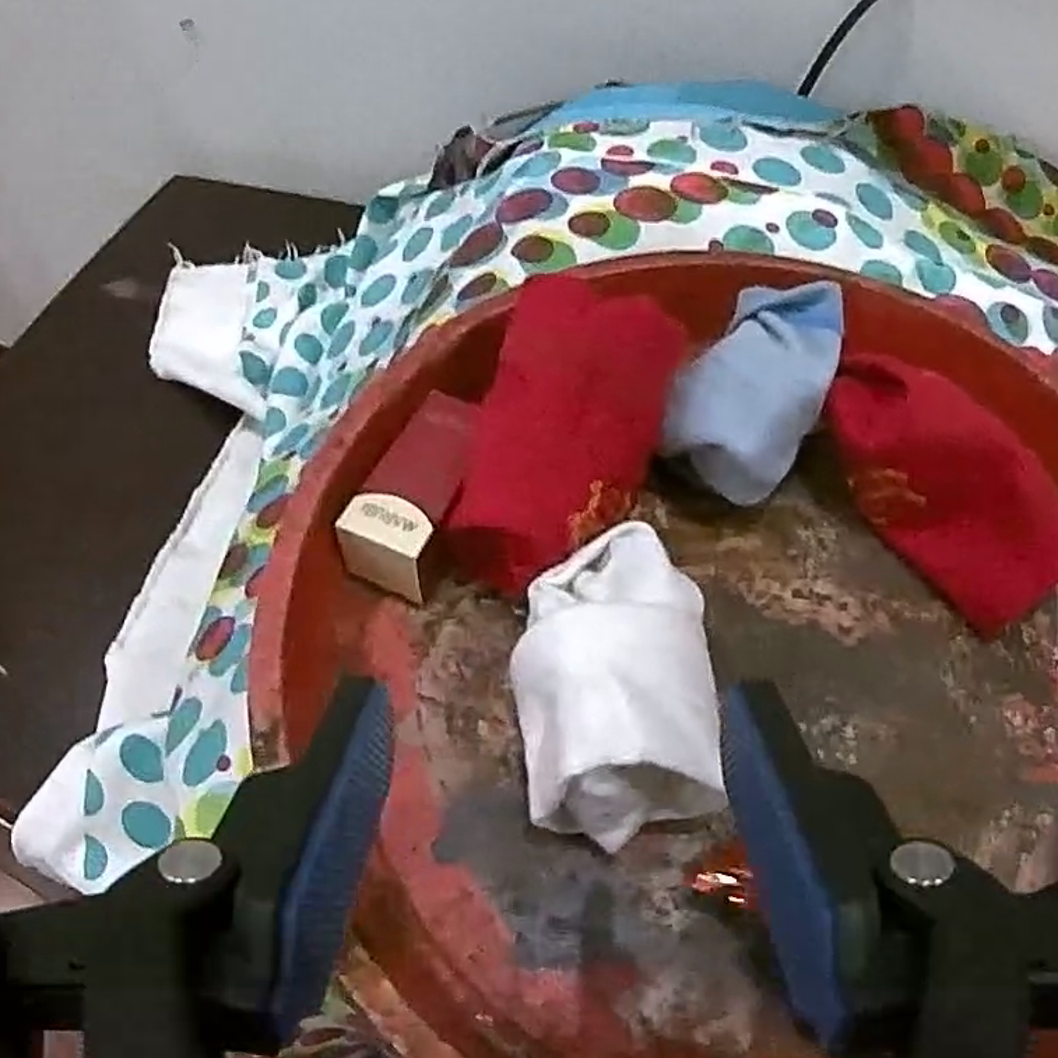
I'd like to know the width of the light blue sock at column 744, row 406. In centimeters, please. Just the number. 4.3
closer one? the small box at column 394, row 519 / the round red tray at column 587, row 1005 round red tray
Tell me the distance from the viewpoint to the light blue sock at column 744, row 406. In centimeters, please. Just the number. 27.1
